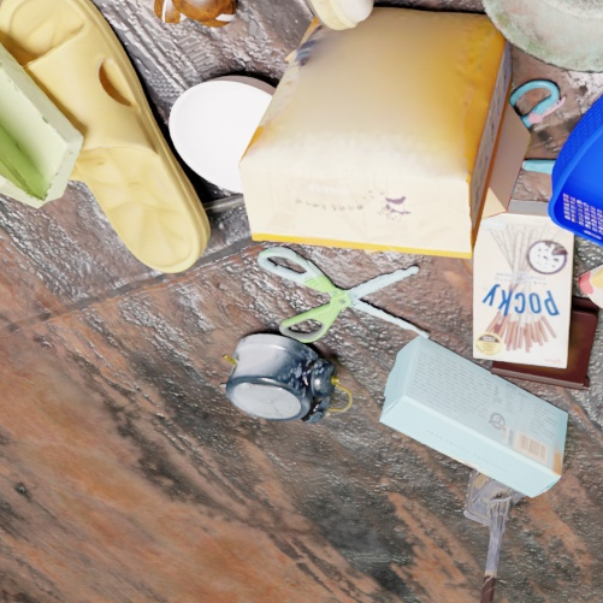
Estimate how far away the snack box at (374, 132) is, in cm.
73.6
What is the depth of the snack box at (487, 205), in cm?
82.8
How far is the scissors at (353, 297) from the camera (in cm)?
99.6
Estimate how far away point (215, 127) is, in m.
0.847
